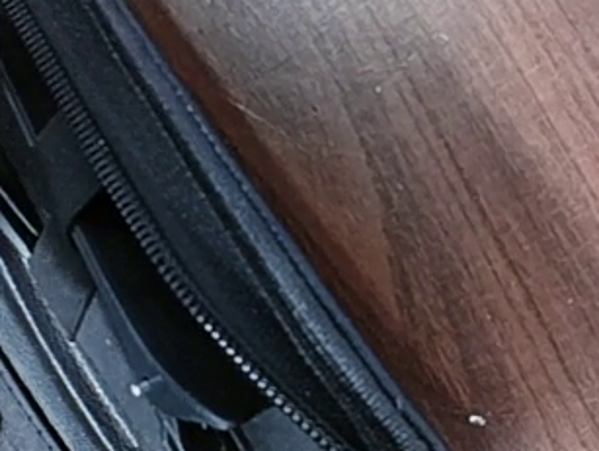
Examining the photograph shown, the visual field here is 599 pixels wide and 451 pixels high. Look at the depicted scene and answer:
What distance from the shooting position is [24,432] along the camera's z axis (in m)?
0.174

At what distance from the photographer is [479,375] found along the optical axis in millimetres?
146

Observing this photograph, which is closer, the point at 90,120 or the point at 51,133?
the point at 90,120

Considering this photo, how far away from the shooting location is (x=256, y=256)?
0.335 ft

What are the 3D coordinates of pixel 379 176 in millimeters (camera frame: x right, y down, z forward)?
(18, -11, 152)

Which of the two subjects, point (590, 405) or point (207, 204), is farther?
point (590, 405)

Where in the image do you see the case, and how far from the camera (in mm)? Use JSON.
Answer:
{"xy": [258, 354], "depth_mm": 103}

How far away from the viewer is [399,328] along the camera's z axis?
0.152 meters

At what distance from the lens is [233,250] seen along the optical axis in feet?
0.335

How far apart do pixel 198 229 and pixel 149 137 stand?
1.7cm

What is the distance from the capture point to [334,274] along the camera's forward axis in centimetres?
15.6

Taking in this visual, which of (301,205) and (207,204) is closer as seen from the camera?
(207,204)

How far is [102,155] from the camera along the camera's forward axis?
108mm

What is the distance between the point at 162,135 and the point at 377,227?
2.52 inches

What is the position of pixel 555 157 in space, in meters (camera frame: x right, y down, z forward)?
(0.057, -0.016, 0.140)

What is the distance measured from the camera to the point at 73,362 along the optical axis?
0.167 m
